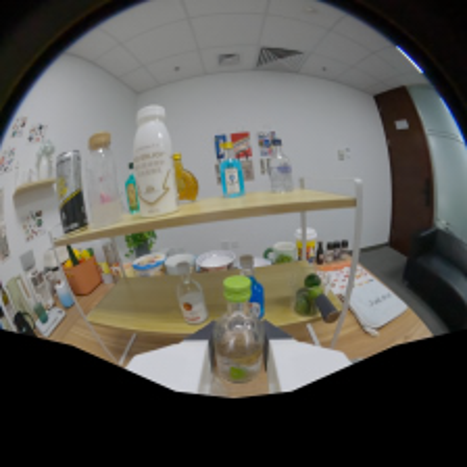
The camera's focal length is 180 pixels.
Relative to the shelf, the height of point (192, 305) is 4.2cm.
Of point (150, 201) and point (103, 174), point (150, 201) is lower.
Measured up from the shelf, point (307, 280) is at 5.4cm.
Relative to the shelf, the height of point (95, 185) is 23.1cm.
